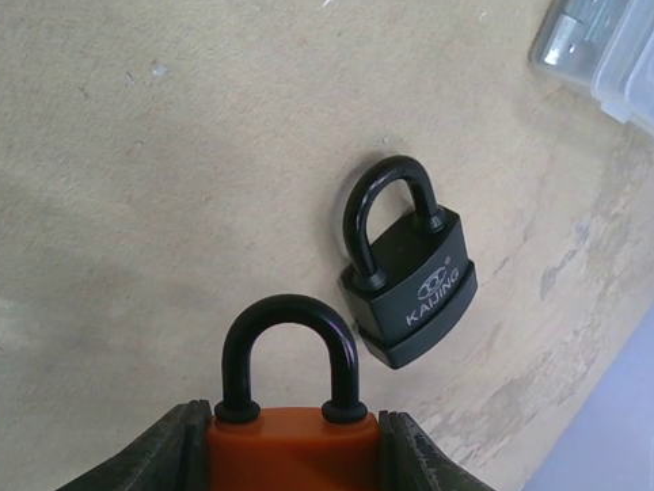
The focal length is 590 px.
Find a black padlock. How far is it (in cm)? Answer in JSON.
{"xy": [409, 280], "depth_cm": 22.0}
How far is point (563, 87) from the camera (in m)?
0.274
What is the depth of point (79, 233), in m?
0.147
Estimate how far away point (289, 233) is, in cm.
19.9
